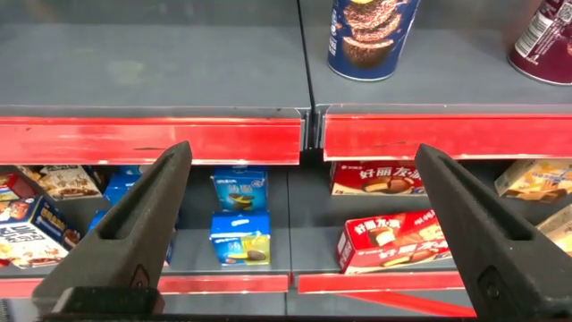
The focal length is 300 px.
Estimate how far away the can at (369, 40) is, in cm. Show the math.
Physical size ≈ 6.2 cm
Edges: (330, 40), (405, 40)
Size in the image = 405 - 330 = 75 px
Distance from the camera = focal length × physical size / size in the image = 300 × 6.2 / 75 = 24.8 cm
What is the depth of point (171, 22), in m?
0.329
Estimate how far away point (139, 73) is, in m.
0.271
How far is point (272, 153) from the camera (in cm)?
25.7
